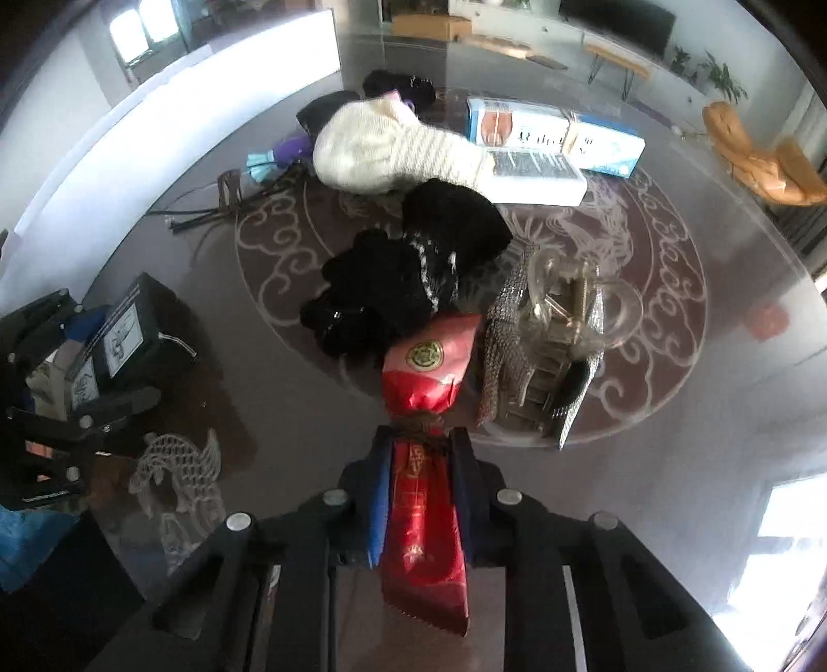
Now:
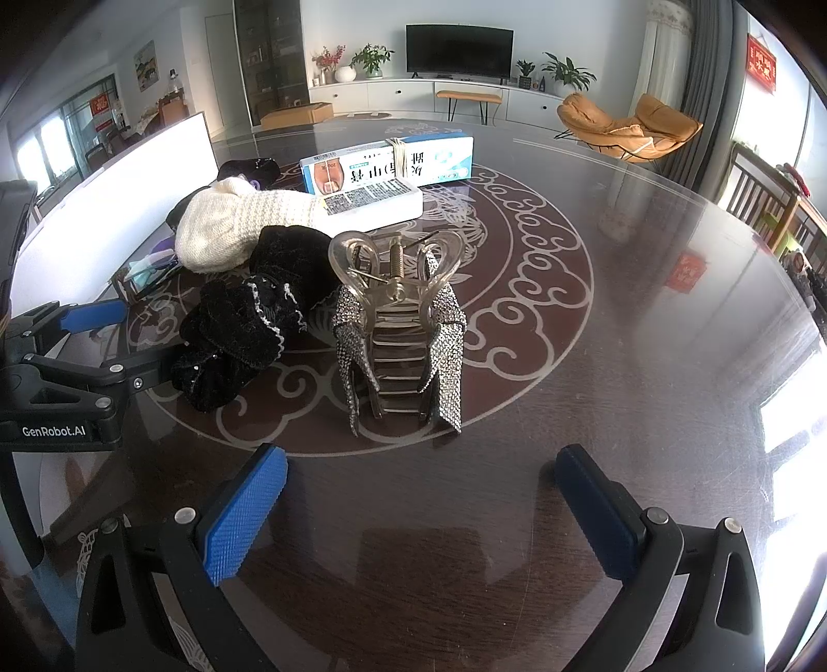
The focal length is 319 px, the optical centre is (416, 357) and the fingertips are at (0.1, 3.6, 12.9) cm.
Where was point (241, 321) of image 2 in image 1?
[404, 287]
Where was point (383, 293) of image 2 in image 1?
[561, 329]
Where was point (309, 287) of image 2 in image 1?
[470, 259]
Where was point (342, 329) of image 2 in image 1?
[500, 325]
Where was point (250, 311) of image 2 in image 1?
[415, 279]
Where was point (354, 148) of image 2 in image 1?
[528, 106]
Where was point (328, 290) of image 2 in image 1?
[480, 262]
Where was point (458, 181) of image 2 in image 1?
[616, 177]
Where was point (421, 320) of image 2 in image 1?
[571, 349]
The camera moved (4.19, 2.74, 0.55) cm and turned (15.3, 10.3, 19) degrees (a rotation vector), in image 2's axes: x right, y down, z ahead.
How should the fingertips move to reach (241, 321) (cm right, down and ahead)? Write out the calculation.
In image 1: (404, 287)
Lens distortion: too large to triangulate
Estimated depth ~ 12.2 cm
Right of the camera ~ -7.6 cm
Down from the camera ~ -1.6 cm
From the fingertips = (right, down, depth) - fingertips = (-7.6, -1.6, 12.2) - (0.1, 3.6, 12.9) = (-7.7, -5.2, -0.7) cm
Between the fingers? no
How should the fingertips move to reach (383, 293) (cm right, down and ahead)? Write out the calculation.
In image 1: (561, 329)
Lens distortion: too large to triangulate
Estimated depth ~ 11.7 cm
Right of the camera = (x - centre x) * depth / focal length = (383 - 416) * 11.7 / 319 = -1.2 cm
Down from the camera = (y - centre y) * depth / focal length = (293 - 357) * 11.7 / 319 = -2.3 cm
From the fingertips = (right, down, depth) - fingertips = (-1.2, -2.3, 11.7) - (0.1, 3.6, 12.9) = (-1.3, -5.9, -1.2) cm
Between the fingers? no
